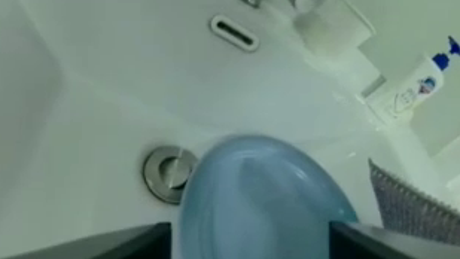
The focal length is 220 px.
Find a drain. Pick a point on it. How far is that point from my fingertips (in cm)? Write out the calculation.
Where the fingertips would meet: pixel (274, 218), depth ≈ 11.0 cm
Drain: pixel (168, 164), depth ≈ 21.4 cm
Ahead = object depth − fingertip depth = 21.4 − 11.0 = 10.4 cm
Right of the fingertips ≈ -9.9 cm
Down from the fingertips ≈ -0.4 cm
Distance = √(ahead² + right² + down²) = √(10.4² + (-9.9)² + (-0.4)²) = 14.4 cm
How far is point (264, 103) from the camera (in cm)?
26.9
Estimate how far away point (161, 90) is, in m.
0.22
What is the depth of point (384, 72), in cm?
39.7
